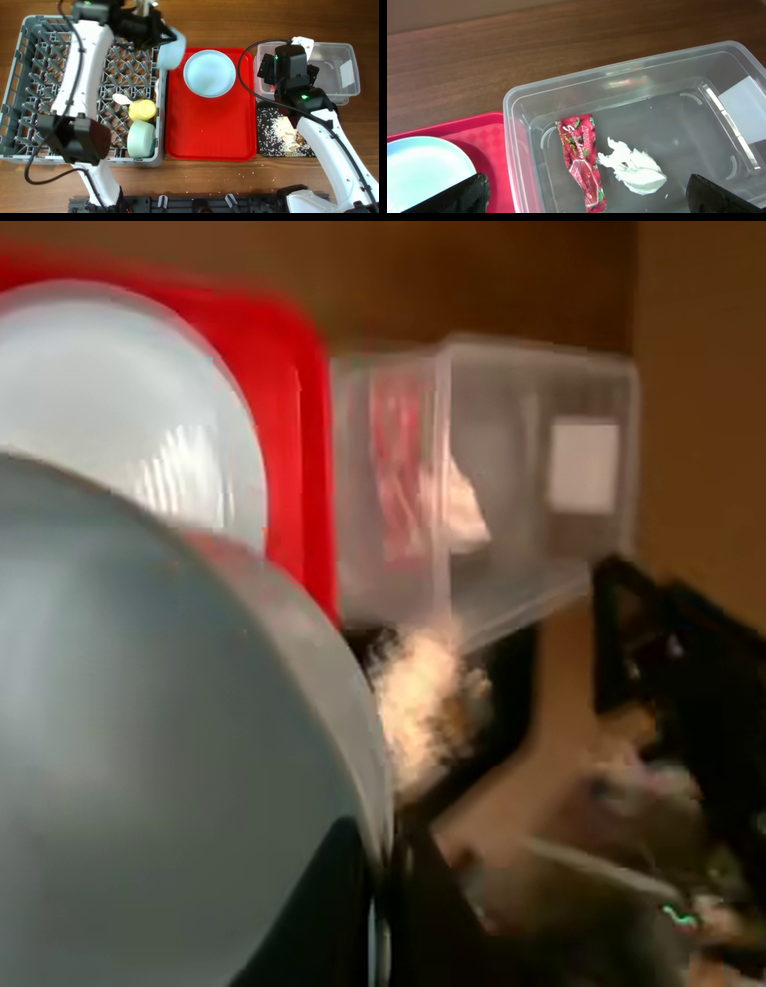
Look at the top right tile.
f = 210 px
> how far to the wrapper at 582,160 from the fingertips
0.19 meters in a straight line.
